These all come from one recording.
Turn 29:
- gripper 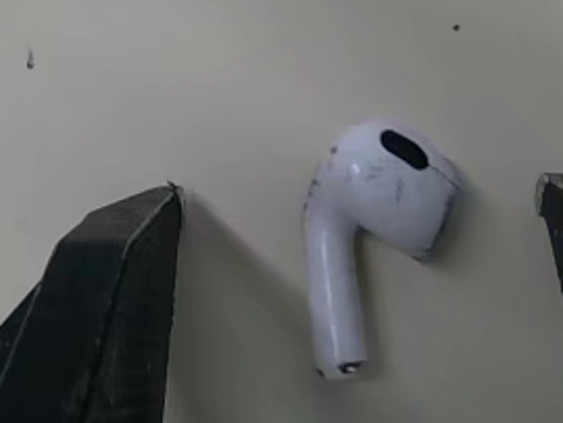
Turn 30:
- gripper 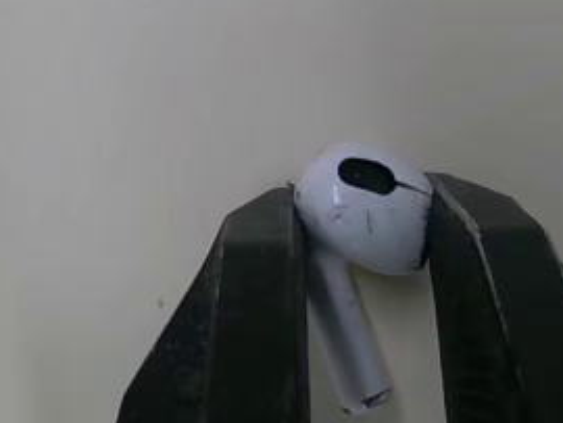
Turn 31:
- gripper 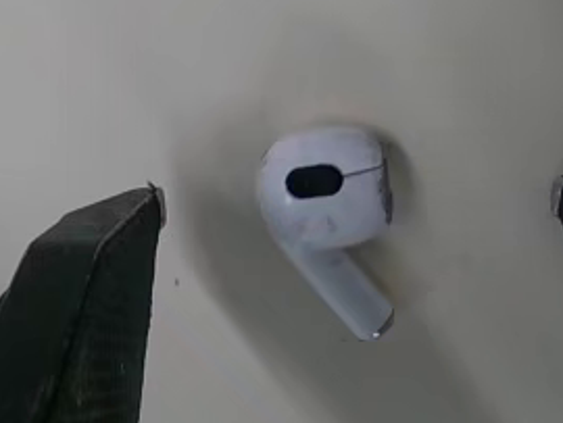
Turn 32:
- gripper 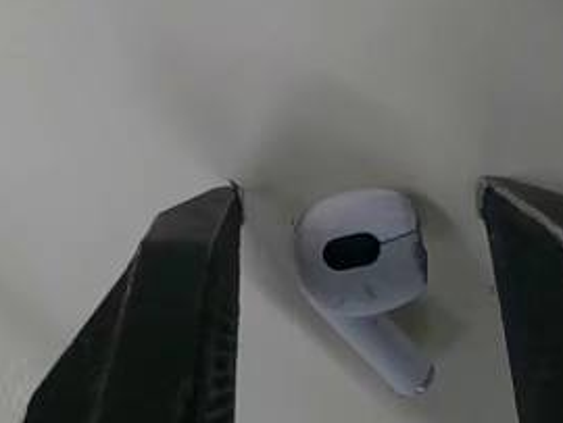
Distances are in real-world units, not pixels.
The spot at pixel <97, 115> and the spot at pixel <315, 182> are 1.2 inches apart.
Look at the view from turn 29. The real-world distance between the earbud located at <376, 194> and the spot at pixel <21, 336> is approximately 1.8 inches.
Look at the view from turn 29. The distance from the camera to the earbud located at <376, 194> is 3.8 inches.
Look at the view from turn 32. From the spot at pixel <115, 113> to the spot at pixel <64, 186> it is 0.6 inches.
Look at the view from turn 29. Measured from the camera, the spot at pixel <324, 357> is 3.8 inches away.
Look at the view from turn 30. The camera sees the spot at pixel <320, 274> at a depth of 3.8 inches.
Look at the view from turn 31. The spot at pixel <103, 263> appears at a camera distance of 3.1 inches.
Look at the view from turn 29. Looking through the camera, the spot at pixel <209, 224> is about 4.1 inches away.
